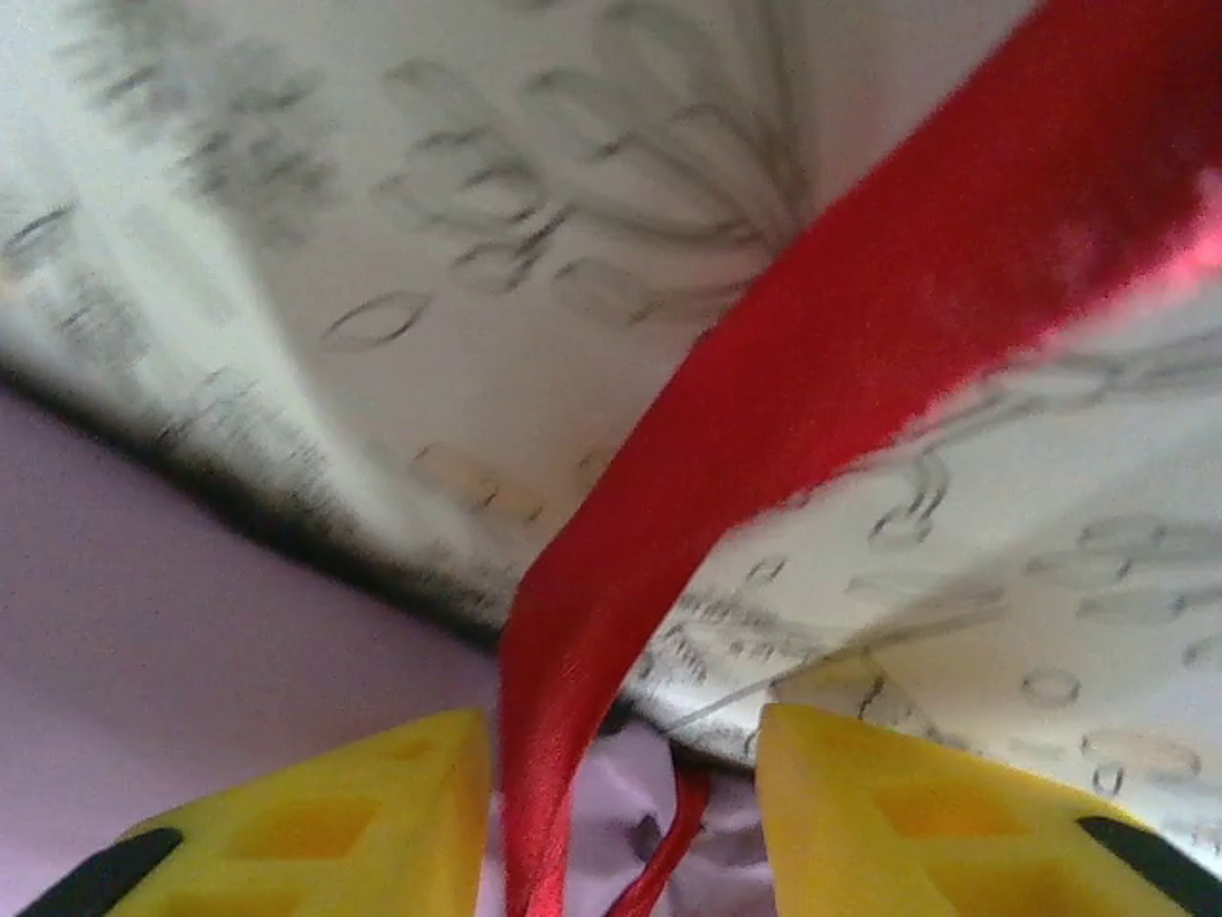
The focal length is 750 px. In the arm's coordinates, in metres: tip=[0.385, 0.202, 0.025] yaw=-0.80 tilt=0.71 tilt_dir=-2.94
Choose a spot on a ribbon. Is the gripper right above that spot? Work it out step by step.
Ribbon: at (841, 325)
Where the gripper would land: (660, 660)
Error right in the picture ≈ 0.007 m
Error up in the picture ≈ 0.069 m
Picture right, in the arm's axes = (cos(yaw), sin(yaw)) = (cos(-0.80), sin(-0.80)) = (0.697, -0.717)
Picture up, in the arm's axes = (-sin(yaw), cos(yaw)) = (0.717, 0.697)
Move = error right * picture right + error up * picture up = 0.007 * (0.697, -0.717) + 0.069 * (0.717, 0.697) = (0.054, 0.043) m
Target = tip + move = (0.385, 0.202) + (0.054, 0.043) = (0.439, 0.245) m
Distance to move = sqrt(0.054^2 + 0.043^2) = 0.069 m
Lined up (within 0.02 m)? 0.069 >= 0.02, so no
